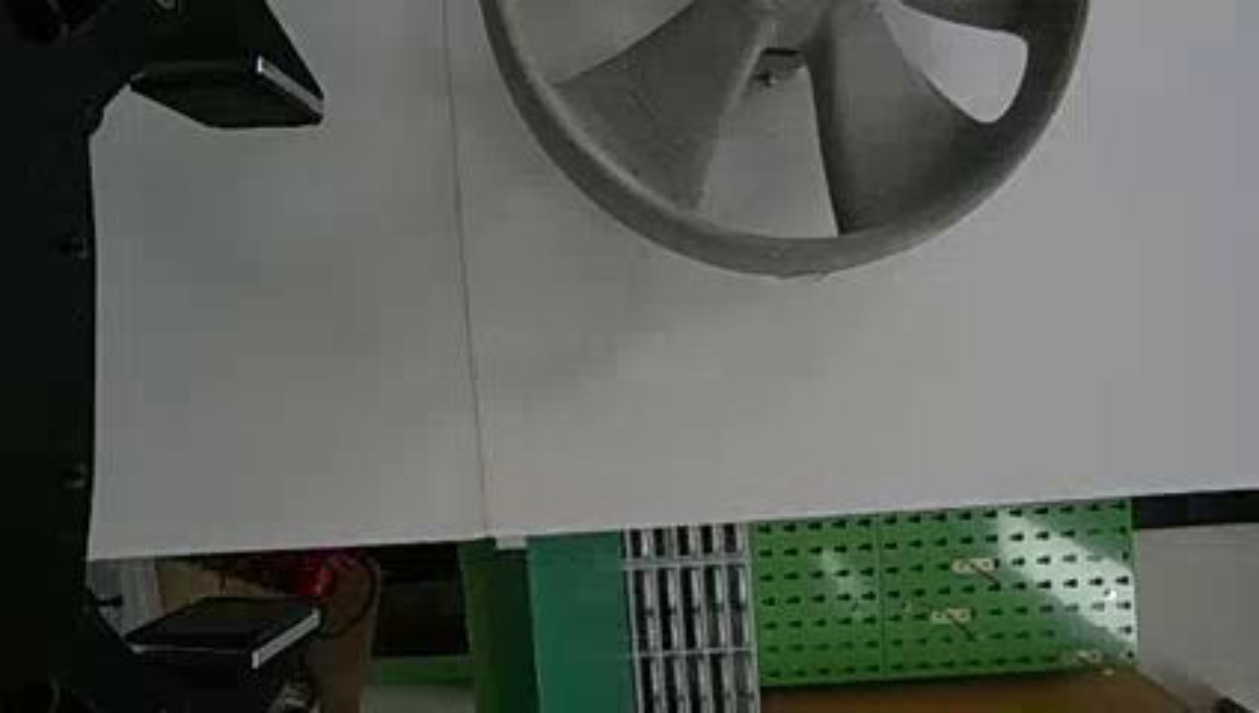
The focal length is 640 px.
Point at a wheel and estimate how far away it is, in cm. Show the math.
Location: (628, 123)
Opposite edges: (538, 138), (1037, 138)
Size in the image = 1037 − 538 = 499 px
True size ≈ 23.4 cm
Depth = focal length × true size ÷ size in the image = 640 × 23.4 ÷ 499 = 30.0 cm
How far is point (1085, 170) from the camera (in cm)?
38.6
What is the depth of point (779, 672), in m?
1.289
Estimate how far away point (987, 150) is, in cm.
31.2
